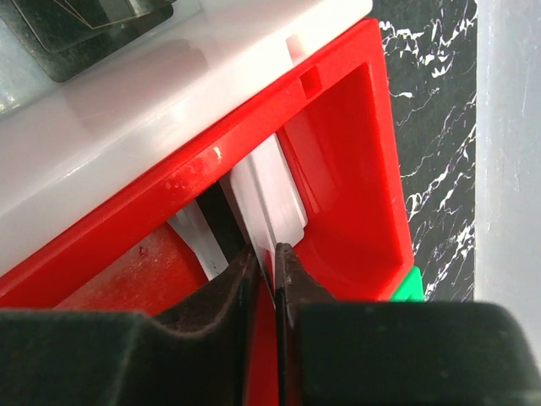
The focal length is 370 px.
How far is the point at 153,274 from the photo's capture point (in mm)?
170

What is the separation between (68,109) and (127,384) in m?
0.09

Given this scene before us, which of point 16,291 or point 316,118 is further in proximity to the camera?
point 316,118

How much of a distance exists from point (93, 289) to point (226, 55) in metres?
0.12

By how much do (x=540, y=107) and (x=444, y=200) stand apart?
0.419ft

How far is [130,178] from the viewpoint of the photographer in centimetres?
7.6

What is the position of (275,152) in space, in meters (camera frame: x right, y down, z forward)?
(0.002, -0.024, 0.174)

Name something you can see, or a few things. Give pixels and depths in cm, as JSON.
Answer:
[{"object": "silvery credit card", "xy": [268, 190], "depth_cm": 17.4}, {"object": "black credit card", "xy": [86, 25], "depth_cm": 12.8}, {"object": "white bin", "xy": [136, 111], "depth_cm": 7.7}, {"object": "red bin", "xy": [348, 169], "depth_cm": 15.2}]

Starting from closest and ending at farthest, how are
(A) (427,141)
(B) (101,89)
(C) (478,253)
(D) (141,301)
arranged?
(B) (101,89) < (D) (141,301) < (A) (427,141) < (C) (478,253)

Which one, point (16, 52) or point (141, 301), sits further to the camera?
point (141, 301)

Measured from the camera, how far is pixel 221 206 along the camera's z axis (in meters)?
0.16

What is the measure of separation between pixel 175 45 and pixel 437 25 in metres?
0.24

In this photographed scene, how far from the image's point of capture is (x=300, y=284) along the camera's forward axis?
9.5 centimetres

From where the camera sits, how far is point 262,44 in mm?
88

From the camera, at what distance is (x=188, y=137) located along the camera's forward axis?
0.267 ft

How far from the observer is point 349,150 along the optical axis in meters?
0.14

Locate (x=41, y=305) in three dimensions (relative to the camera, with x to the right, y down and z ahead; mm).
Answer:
(-43, 19, 70)

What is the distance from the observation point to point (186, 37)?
0.393 ft
